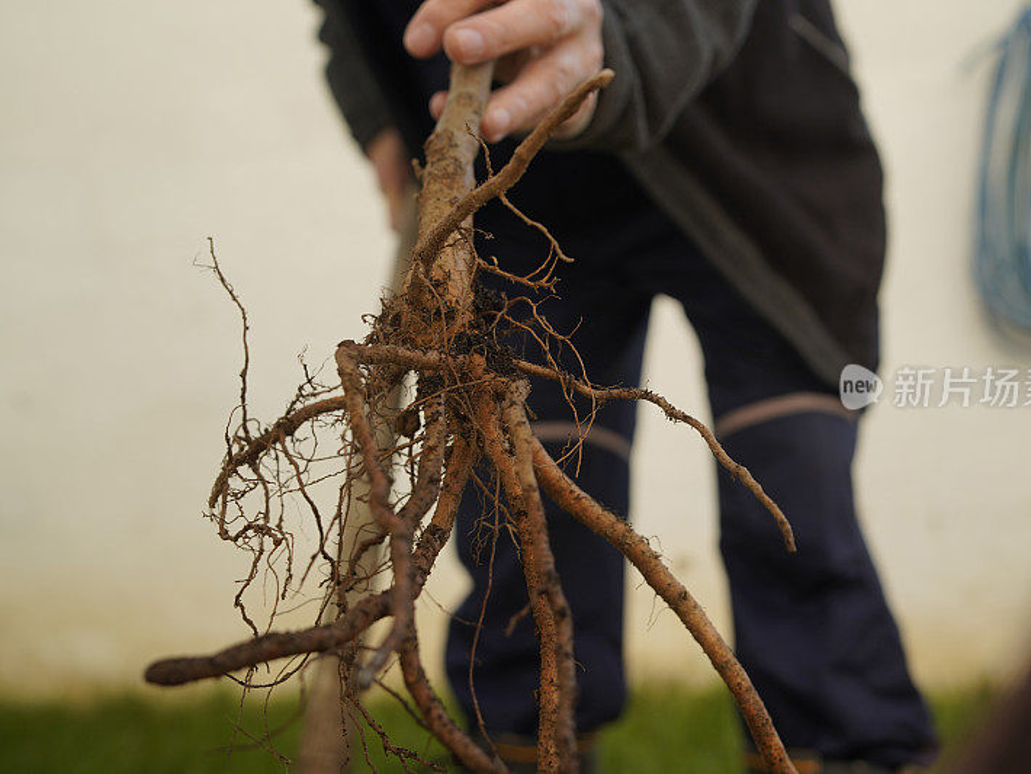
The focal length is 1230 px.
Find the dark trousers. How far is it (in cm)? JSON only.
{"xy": [760, 424], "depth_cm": 159.8}
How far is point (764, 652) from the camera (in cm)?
158.7
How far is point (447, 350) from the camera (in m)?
1.166
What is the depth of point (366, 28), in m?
1.611
